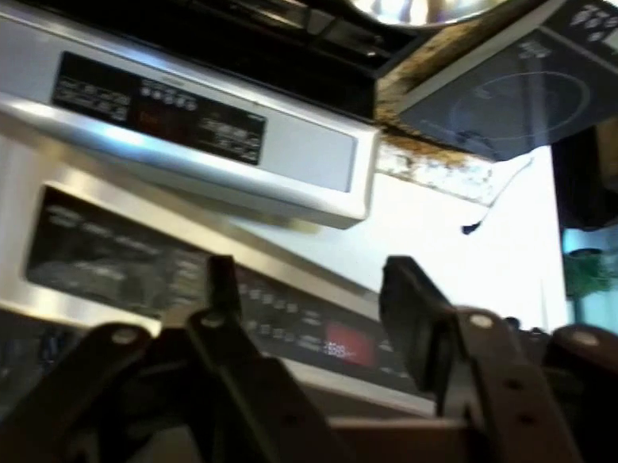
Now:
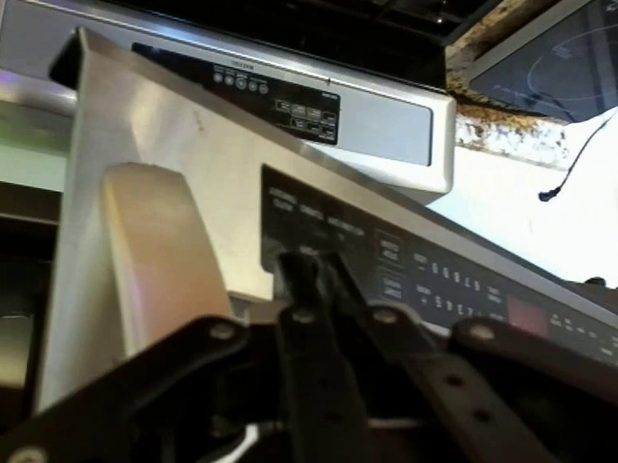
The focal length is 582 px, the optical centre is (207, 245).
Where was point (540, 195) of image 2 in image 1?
[463, 228]
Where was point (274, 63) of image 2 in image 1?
[204, 82]
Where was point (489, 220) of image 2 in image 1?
[412, 248]
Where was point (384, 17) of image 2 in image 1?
[317, 47]
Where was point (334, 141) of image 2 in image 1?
[256, 161]
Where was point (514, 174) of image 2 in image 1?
[440, 205]
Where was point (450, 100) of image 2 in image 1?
[376, 131]
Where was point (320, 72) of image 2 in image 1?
[250, 94]
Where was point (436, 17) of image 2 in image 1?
[368, 51]
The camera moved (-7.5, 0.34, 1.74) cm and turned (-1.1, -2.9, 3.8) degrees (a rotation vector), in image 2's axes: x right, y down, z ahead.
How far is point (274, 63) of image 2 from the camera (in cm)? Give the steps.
Same point in image 1: (204, 82)
Lens distortion: small
Without the rotation = (204, 82) rotated by (1.1, 2.9, -3.8) degrees = (222, 69)
Parallax in x = 222 − 274 = -52 px
Pixels from centre = 222 − 207 = 15 px
Depth = (focal length × move right − pixels from centre × move ahead) ÷ parallax = (582 × (-7.5) − 15 × 1.74) ÷ (-52) = (-4365 − 26.1) ÷ (-52) = -4391.1 ÷ (-52) = 84.4 cm
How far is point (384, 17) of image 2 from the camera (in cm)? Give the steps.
Same point in image 1: (317, 47)
Lens distortion: small
Without the rotation = (317, 47) rotated by (1.1, 2.9, -3.8) degrees = (335, 24)
Parallax in x = 335 − 384 = -49 px
Pixels from centre = 335 − 207 = 128 px
Depth = (focal length × move right − pixels from centre × move ahead) ÷ parallax = (582 × (-7.5) − 128 × 1.74) ÷ (-49) = (-4365 − 222.72) ÷ (-49) = -4587.72 ÷ (-49) = 93.6 cm
